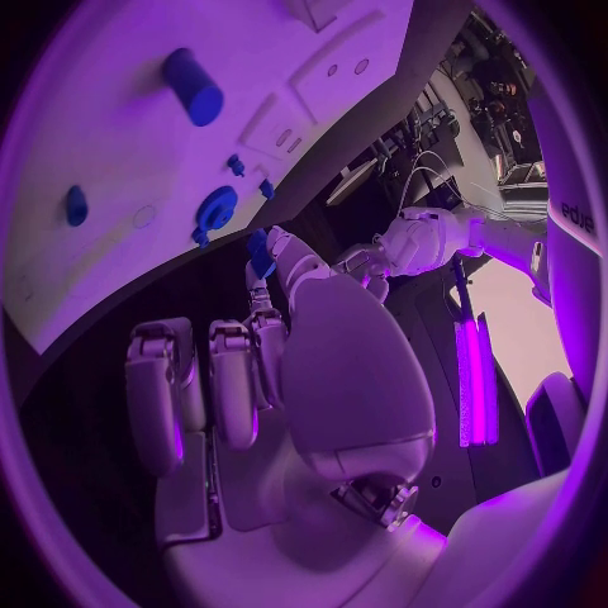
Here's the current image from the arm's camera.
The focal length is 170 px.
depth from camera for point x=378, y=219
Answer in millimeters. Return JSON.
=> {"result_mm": 2252}
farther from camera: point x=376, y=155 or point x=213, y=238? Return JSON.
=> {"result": "point x=376, y=155"}
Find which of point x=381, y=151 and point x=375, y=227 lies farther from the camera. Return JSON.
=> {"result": "point x=375, y=227"}
